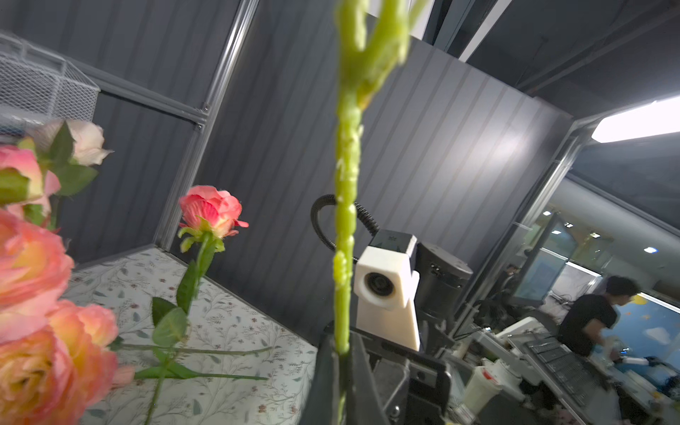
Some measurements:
What is the distance between the camera and the surface at (170, 409), in mm? Tell me briefly.
=> 457 mm or so.
Say which is nearer to the lens: the surface at (202, 114) or the surface at (146, 79). Tell me briefly.
=> Should be the surface at (146, 79).
How much distance separates the camera from the surface at (339, 401), in mm? Tell me briefly.
=> Depth: 70 mm.
How far is the surface at (136, 254) from the surface at (441, 187), in mm? Tell me briefly.
=> Straight line: 975 mm.
